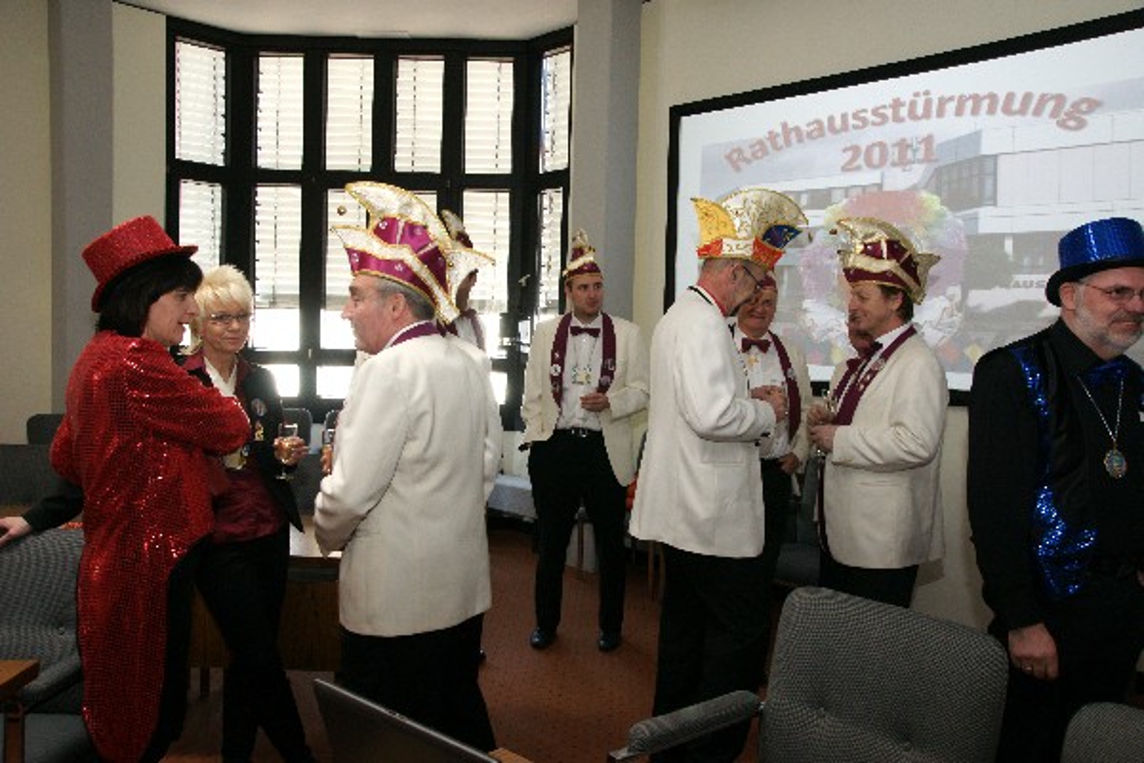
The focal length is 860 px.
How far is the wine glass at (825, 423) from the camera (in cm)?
285.0
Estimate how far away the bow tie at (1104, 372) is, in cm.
195.0
